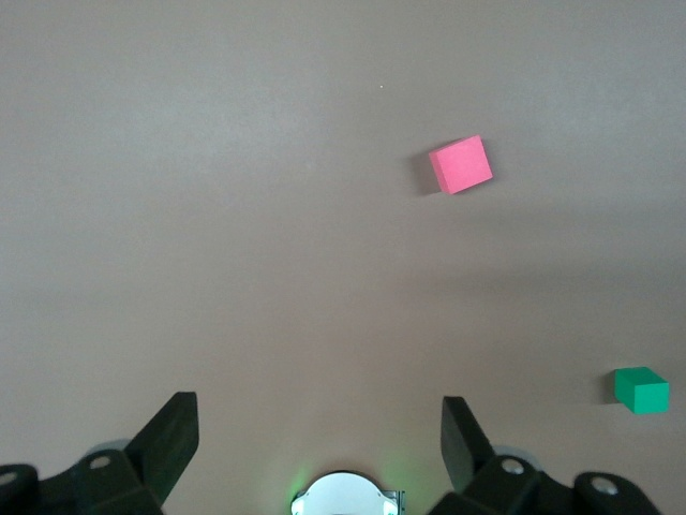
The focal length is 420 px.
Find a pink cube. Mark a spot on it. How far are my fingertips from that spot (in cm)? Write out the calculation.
Where the fingertips would meet: at (320, 419), depth ≈ 16.4 cm
Pink cube: at (461, 163), depth ≈ 54.7 cm
Ahead = object depth - fingertip depth = 54.7 - 16.4 = 38.3 cm
Right of the fingertips ≈ 16.2 cm
Down from the fingertips ≈ -19.2 cm
Distance = √(ahead² + right² + down²) = √(38.3² + 16.2² + (-19.2)²) = 45.8 cm
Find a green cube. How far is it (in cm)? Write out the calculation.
Pixel: (641, 391)
Edge pixels: (642, 367), (642, 413)
Apparent span = 413 - 367 = 46 px
Actual span ≈ 7.2 cm
Distance = focal length × actual span / apparent span = 420 × 7.2 / 46 = 65.7 cm
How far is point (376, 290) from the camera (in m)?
0.65
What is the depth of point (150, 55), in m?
0.58
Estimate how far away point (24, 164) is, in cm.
62.5
